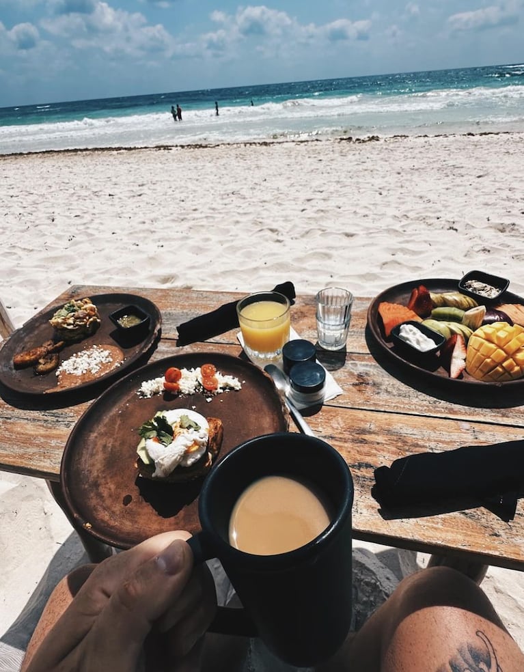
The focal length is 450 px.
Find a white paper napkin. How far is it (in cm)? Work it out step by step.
Pixel: (329, 378)
Edge pixels: (236, 334), (340, 393)
Apparent span = sqrt((340 - 236)^2 + (393 - 334)^2) = 120 px
Real span ≈ 14.3 cm
Distance from the camera = focal length * real span / apparent span = 450 * 14.3 / 120 = 53.6 cm
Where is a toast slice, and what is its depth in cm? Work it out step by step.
Pixel: (197, 465)
Edge pixels: (152, 480), (223, 438)
Apparent span = sqrt((223 - 152)^2 + (480 - 438)^2) = 82 px
Real span ≈ 8.2 cm
Distance from the camera = focal length * real span / apparent span = 450 * 8.2 / 82 = 45.0 cm
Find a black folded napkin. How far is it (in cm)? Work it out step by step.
Pixel: (221, 319)
Edge pixels: (178, 338), (293, 287)
Apparent span = sqrt((293 - 178)^2 + (338 - 287)^2) = 126 px
Real span ≈ 18.2 cm
Distance from the camera = focal length * real span / apparent span = 450 * 18.2 / 126 = 65.0 cm
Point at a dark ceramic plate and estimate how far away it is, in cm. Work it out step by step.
Pixel: (117, 440)
Edge pixels: (70, 512), (261, 371)
Apparent span = sqrt((261 - 70)^2 + (512 - 371)^2) = 237 px
Real span ≈ 25.5 cm
Distance from the camera = focal length * real span / apparent span = 450 * 25.5 / 237 = 48.4 cm
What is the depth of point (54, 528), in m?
0.790
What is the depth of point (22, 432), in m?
0.531
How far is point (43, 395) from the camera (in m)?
0.560
